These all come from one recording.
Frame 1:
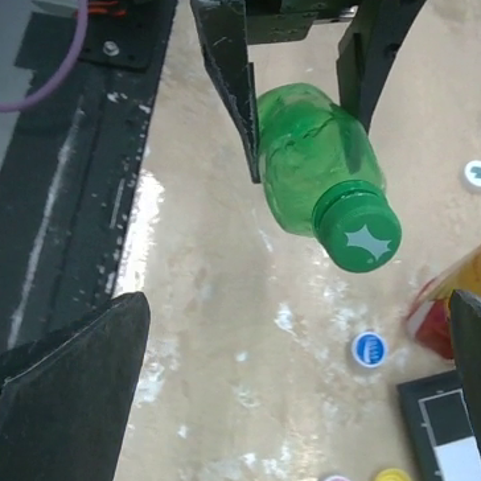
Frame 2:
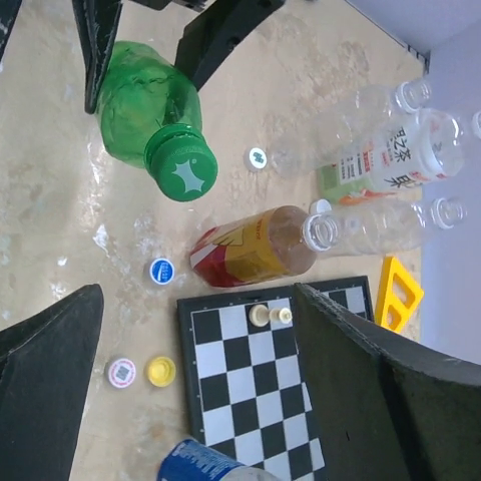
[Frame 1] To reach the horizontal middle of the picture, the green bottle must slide left.
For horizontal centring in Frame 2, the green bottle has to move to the right.
